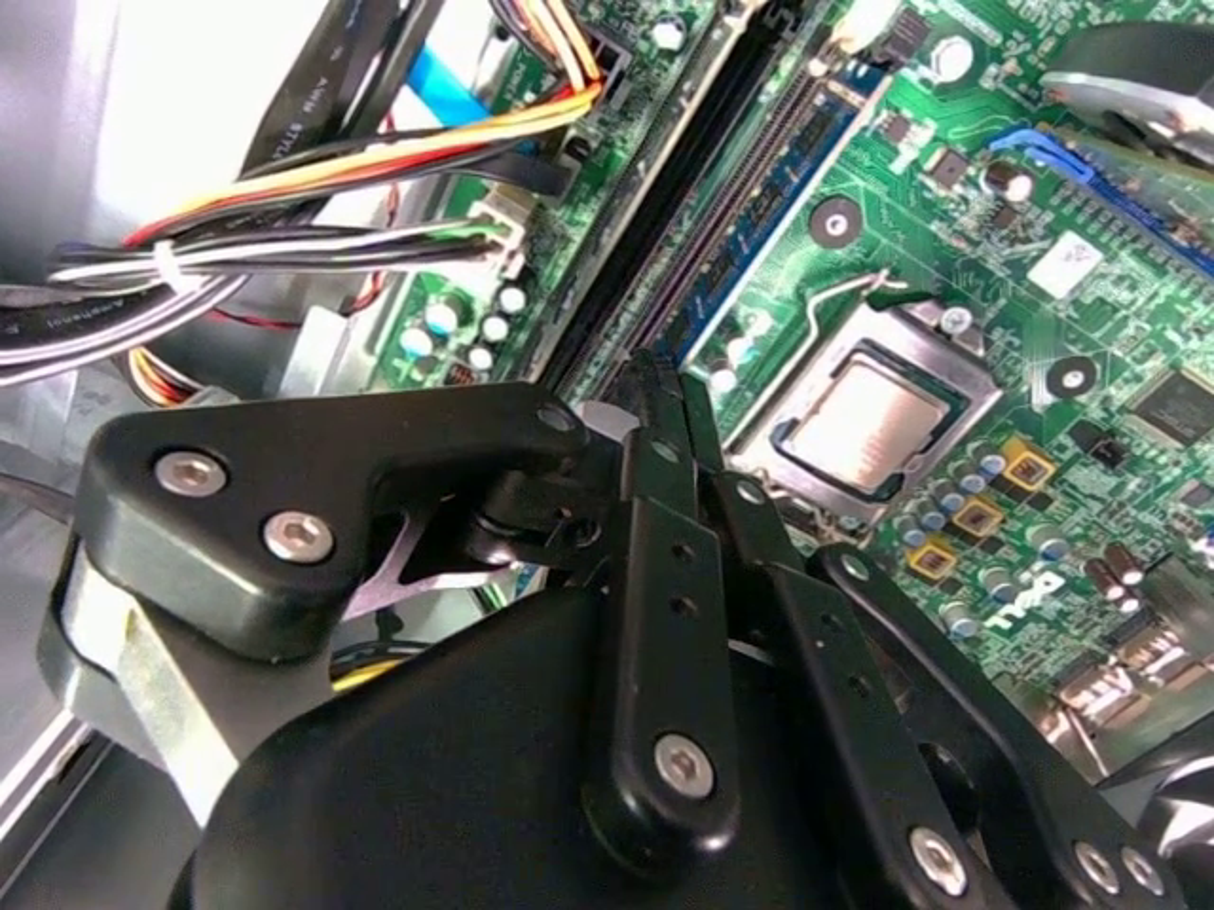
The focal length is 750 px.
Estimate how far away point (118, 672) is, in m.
0.08
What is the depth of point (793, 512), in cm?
21.2
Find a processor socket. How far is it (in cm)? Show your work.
Position in the image: (862, 412)
Opposite edges: (787, 491), (938, 334)
Size in pixels = √((938 - 787)² + (491 - 334)²) = 218 px
True size ≈ 5.6 cm
Distance from the camera = focal length × true size / size in pixels = 750 × 5.6 / 218 = 19.3 cm
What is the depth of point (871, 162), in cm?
16.5
